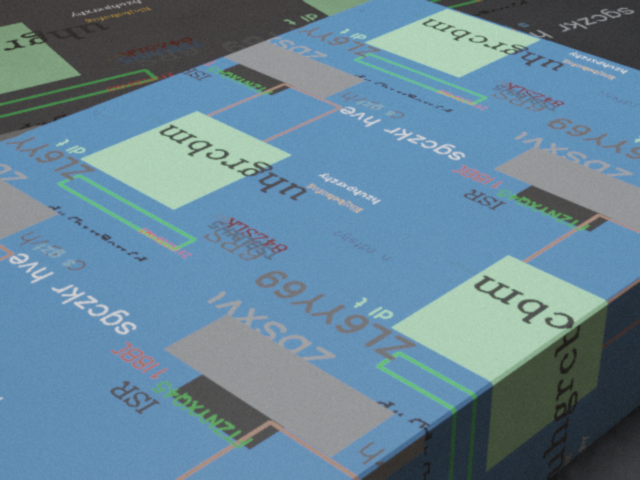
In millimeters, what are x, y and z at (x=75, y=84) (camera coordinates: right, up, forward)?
(-112, 71, 586)

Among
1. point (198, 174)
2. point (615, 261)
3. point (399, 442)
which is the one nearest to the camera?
point (399, 442)

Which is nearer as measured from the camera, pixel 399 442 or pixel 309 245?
pixel 399 442

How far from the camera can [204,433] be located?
0.974 ft

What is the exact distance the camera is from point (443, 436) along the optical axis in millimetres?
305

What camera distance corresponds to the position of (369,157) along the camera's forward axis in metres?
0.414

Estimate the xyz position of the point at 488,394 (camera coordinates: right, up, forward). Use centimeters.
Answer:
(4.1, -3.8, 31.3)

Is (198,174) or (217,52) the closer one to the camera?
(198,174)

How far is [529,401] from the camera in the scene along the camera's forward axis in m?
0.331

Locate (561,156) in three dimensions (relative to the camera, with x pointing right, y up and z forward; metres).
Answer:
(0.078, 0.027, 0.414)

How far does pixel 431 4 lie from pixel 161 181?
179mm

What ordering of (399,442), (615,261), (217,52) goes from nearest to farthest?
(399,442) < (615,261) < (217,52)

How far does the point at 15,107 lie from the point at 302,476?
0.329 metres

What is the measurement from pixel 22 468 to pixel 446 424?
0.322 ft

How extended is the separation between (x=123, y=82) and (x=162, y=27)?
0.067 meters

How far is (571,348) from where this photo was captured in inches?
13.27

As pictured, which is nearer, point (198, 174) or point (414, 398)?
point (414, 398)

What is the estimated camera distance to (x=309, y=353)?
32.3 cm

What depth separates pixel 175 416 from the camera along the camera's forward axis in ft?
0.992

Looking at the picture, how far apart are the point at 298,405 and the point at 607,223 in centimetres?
12.3

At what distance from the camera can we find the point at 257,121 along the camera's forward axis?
437 millimetres

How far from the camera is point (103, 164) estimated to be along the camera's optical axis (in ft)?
1.347

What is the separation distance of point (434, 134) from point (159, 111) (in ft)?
0.313
